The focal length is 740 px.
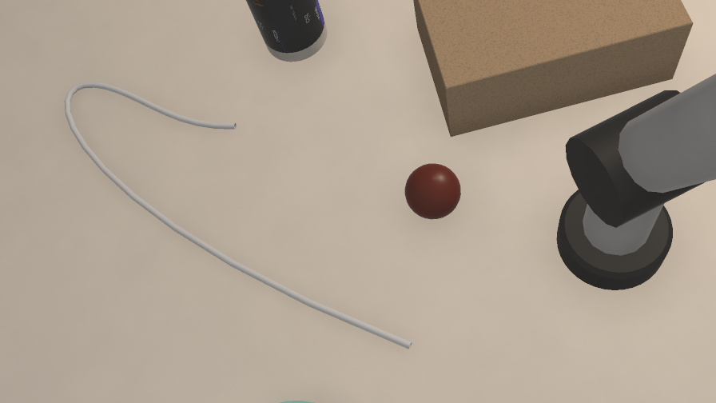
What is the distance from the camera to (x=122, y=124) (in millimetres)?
759

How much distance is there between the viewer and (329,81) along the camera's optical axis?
0.74 m

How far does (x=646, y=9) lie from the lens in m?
0.62

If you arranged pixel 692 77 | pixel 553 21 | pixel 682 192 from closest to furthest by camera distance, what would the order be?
pixel 682 192 < pixel 553 21 < pixel 692 77

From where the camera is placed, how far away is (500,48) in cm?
62.5

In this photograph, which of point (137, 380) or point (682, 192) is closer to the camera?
point (682, 192)

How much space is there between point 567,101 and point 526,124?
1.65 inches

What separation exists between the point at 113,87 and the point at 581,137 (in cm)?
50.5

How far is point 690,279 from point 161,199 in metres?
0.48

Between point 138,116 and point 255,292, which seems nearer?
point 255,292

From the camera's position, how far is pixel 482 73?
61.7 cm

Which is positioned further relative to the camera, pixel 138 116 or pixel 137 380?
pixel 138 116

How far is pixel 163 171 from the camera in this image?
0.73m

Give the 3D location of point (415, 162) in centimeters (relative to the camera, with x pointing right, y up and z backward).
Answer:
(5.3, 3.6, -68.4)

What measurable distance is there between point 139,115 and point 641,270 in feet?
1.65

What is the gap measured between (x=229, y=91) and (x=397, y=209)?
224mm

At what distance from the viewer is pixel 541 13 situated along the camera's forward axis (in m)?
0.63

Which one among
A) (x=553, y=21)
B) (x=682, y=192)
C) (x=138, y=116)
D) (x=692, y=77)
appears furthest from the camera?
(x=138, y=116)

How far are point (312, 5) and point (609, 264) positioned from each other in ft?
1.19

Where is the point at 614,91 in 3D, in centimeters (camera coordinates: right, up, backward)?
(23.4, 10.0, -67.5)

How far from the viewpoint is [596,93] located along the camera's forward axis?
67.3 centimetres

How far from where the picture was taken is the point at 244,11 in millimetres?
798

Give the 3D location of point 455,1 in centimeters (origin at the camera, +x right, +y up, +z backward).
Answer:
(8.6, 17.8, -65.5)
